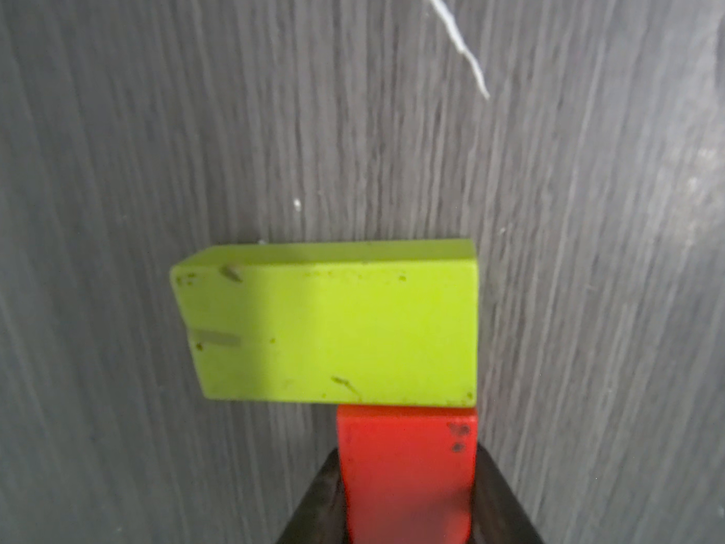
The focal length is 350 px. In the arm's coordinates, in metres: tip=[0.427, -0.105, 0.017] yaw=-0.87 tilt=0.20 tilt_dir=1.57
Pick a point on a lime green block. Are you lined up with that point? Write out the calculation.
Lime green block: at (326, 322)
Where the gripper would land: (402, 470)
Gap right in the image ≈ -0.013 m
Gap up in the image ≈ 0.049 m
Image right, in the arm's axes = (cos(yaw), sin(yaw)) = (cos(-0.87), sin(-0.87)) = (0.645, -0.764)
Image up, in the arm's axes = (-sin(yaw), cos(yaw)) = (0.764, 0.645)
Move = gap right · image right + gap up · image up = -0.013 · (0.645, -0.764) + 0.049 · (0.764, 0.645) = (0.029, 0.042) m
Goal = tip + move = (0.427, -0.105) + (0.029, 0.042) = (0.456, -0.063) m
Distance to move = √(0.029² + 0.042²) = 0.051 m
Lined up (within 0.02 m)? 0.051 ≥ 0.02, so no
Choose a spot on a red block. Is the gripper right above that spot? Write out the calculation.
Red block: at (408, 485)
Where the gripper would land: (402, 470)
Gap right in the image ≈ 0.003 m
Gap up in the image ≈ 0.011 m (measured parallel to the ground, though from here the point appears below the landing spot)
Image right, in the arm's axes = (cos(yaw), sin(yaw)) = (cos(-0.87), sin(-0.87)) = (0.645, -0.764)
Image up, in the arm's axes = (-sin(yaw), cos(yaw)) = (0.764, 0.645)
Move = gap right · image right + gap up · image up = 0.003 · (0.645, -0.764) + 0.011 · (0.764, 0.645) = (0.010, 0.005) m
Goal = tip + move = (0.427, -0.105) + (0.010, 0.005) = (0.437, -0.100) m
Distance to move = √(0.010² + 0.005²) = 0.011 m
Lined up (within 0.02 m)? 0.011 < 0.02, so yes
